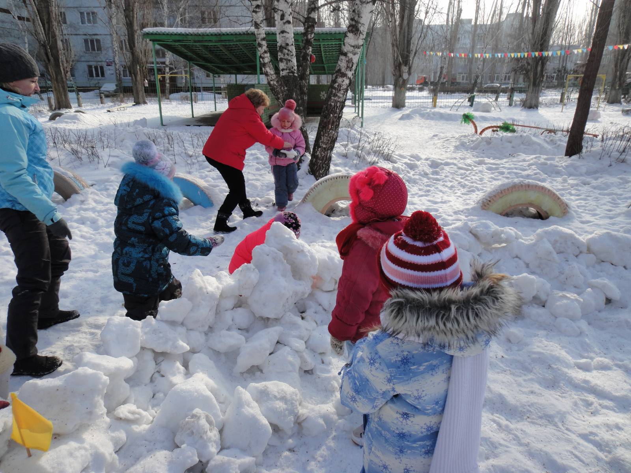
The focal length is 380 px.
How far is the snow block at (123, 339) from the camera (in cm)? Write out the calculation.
Edge pixels: (117, 315), (117, 357)
Actual size ≈ 22.5 cm
Size in pixels = 357 - 315 = 42 px
Distance from the camera = focal length × actual size / size in pixels = 380 × 22.5 / 42 = 203.6 cm
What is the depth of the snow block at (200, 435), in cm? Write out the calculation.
Edge pixels: (181, 421), (220, 448)
Actual size ≈ 21.6 cm
Size in pixels = √((220 - 181)² + (448 - 421)²) = 47 px
Distance from the camera = focal length × actual size / size in pixels = 380 × 21.6 / 47 = 174.6 cm
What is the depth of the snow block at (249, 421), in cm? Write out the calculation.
Edge pixels: (243, 388), (225, 448)
Actual size ≈ 29.8 cm
Size in pixels = √((243 - 225)² + (448 - 388)²) = 63 px
Distance from the camera = focal length × actual size / size in pixels = 380 × 29.8 / 63 = 179.7 cm
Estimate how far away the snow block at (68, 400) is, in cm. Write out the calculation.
Edge pixels: (20, 399), (108, 377)
Actual size ≈ 37.8 cm
Size in pixels = √((108 - 20)² + (399 - 377)²) = 91 px
Distance from the camera = focal length × actual size / size in pixels = 380 × 37.8 / 91 = 157.8 cm
